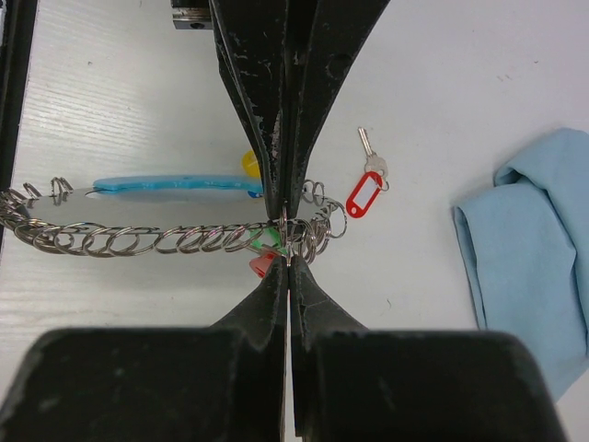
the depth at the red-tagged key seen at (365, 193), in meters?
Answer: 0.332
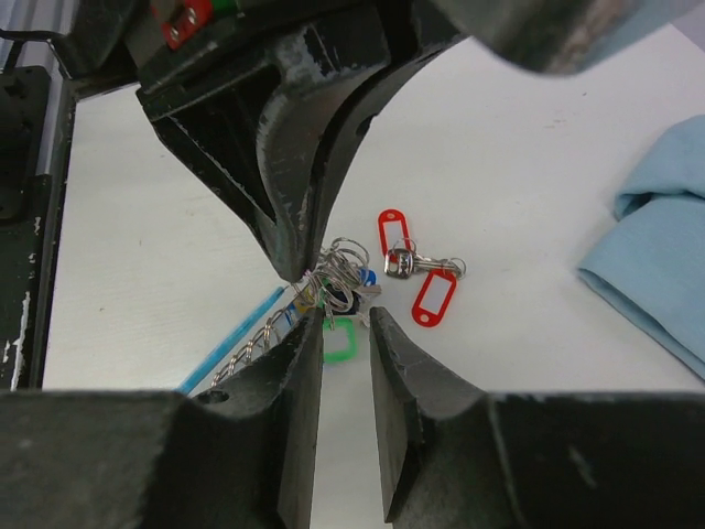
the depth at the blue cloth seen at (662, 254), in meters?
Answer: 0.298
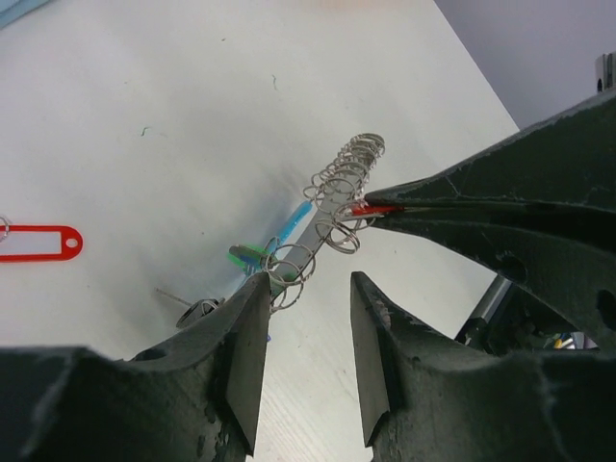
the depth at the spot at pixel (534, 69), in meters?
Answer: 0.563
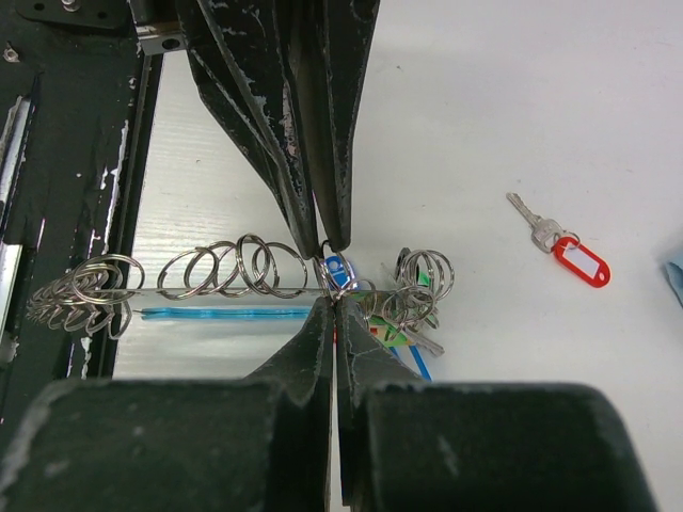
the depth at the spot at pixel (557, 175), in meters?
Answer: 0.319
